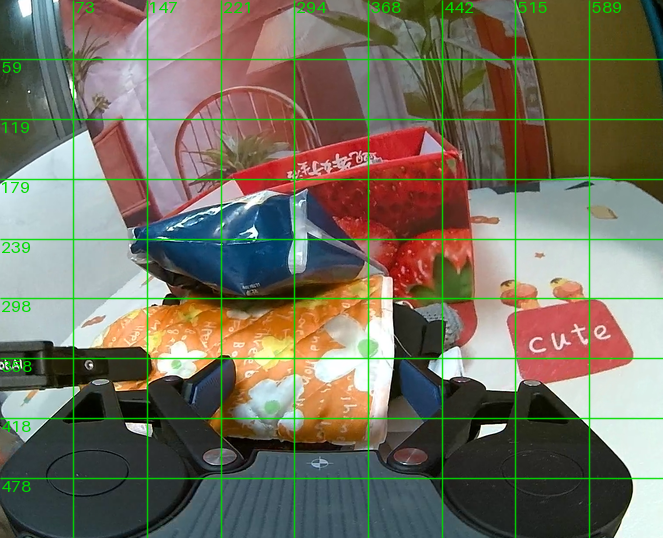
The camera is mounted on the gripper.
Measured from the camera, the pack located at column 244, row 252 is 16.5 centimetres away.
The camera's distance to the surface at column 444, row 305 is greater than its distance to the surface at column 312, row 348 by 7.5 centimetres.
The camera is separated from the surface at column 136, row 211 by 90.6 centimetres.
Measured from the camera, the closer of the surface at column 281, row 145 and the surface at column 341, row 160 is the surface at column 341, row 160.
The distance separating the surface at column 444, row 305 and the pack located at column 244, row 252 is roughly 14.1 centimetres.
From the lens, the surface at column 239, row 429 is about 12.8 centimetres away.
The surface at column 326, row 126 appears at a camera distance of 66.3 centimetres.
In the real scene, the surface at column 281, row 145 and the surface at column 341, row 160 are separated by 32.6 centimetres, point to point.
